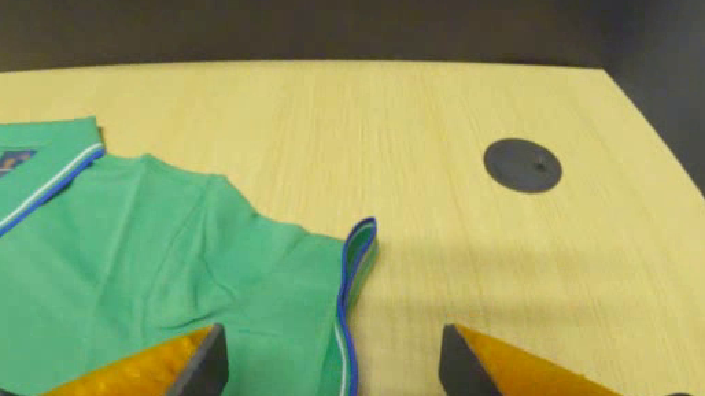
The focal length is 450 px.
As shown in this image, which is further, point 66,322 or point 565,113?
point 565,113

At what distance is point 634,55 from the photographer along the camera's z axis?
0.337 metres

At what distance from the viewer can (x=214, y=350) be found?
0.136 meters

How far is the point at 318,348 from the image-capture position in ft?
0.637

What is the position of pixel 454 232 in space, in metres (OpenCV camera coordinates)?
(0.058, 0.023, 0.244)

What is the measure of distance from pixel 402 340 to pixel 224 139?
19.7cm

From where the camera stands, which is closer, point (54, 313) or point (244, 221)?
point (54, 313)

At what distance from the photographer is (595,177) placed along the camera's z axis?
0.891 feet

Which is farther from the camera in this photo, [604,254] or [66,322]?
[604,254]

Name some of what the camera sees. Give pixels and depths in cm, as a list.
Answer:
- green polo shirt (77,267): 20.8 cm
- wooden table (558,280): 21.7 cm

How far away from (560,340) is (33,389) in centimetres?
25.8

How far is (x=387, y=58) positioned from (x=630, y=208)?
250 millimetres

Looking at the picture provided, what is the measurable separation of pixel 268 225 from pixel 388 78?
19.0cm

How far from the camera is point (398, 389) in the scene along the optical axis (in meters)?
0.178

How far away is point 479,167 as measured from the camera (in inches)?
11.08

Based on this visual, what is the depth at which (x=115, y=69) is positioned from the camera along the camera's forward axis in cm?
36.8

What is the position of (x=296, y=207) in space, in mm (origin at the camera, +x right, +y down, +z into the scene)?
(-32, 7, 257)

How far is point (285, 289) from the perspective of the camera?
8.55 inches
